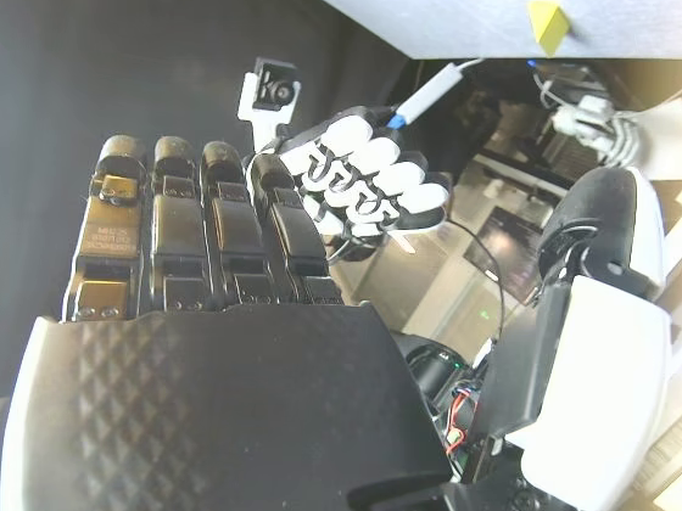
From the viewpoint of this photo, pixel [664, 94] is 32.8 inches away.
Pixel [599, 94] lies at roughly 35.9 inches from the camera.
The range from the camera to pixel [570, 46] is 14.7 inches.
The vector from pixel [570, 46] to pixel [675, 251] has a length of 10.1 inches.
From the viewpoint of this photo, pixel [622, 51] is 13.1 inches away.
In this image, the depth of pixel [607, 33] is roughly 12.6 inches.
